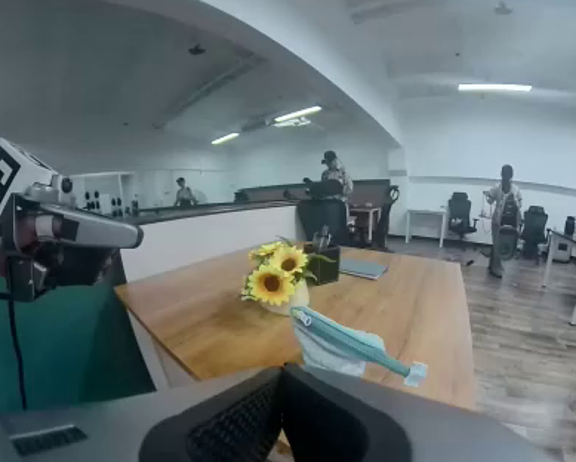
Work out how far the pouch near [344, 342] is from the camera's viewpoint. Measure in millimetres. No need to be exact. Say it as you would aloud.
Two hundred forty-nine millimetres.
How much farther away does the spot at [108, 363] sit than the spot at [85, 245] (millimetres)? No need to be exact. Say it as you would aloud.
Four hundred eighty-two millimetres.
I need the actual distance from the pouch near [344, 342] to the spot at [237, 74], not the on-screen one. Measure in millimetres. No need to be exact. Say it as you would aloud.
Three thousand eight hundred sixty-seven millimetres.
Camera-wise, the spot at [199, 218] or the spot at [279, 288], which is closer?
The spot at [279, 288].
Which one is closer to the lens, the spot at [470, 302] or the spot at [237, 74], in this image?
The spot at [470, 302].
